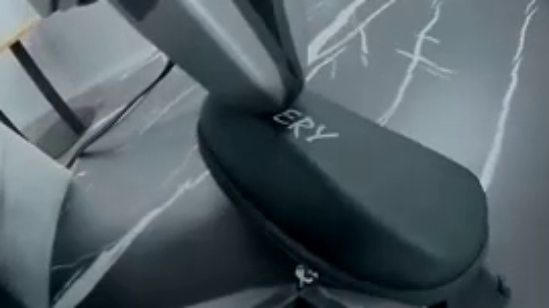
To grasp the case, the gripper must open about 57 mm.
